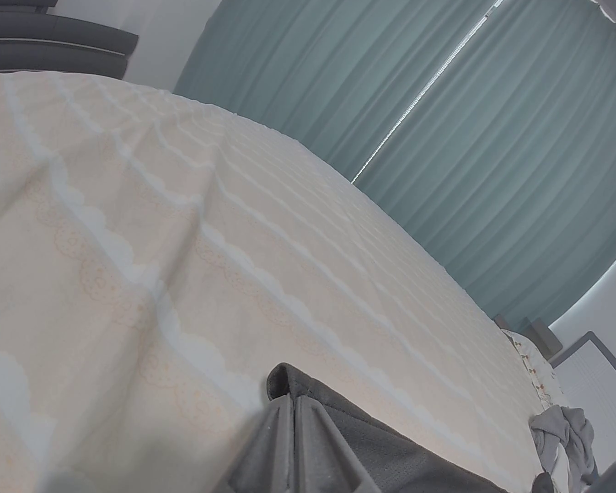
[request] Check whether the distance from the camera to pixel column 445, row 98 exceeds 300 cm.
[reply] no
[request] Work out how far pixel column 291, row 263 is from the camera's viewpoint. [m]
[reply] 0.206 m from the camera.
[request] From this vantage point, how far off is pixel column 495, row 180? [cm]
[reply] Approximately 115.5 cm.
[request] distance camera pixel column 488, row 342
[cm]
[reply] Pixel column 488, row 342 sits about 56.8 cm away.
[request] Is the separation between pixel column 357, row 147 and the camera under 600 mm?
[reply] no
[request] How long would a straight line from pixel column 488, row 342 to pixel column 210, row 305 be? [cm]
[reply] Best guess: 77.9 cm.
